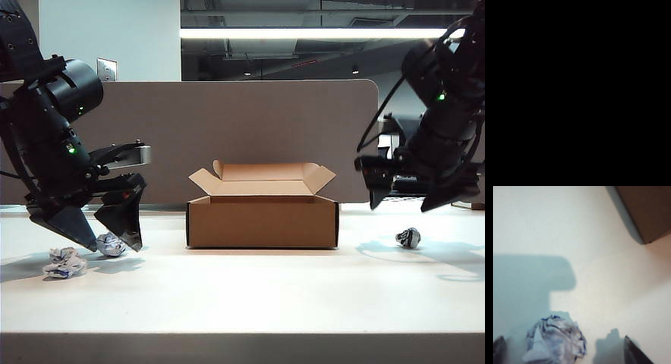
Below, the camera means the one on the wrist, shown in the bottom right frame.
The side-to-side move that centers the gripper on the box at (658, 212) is 53 mm to the right.
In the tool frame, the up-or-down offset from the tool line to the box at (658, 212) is 64 mm up.
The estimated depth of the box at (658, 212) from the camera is 96 mm.
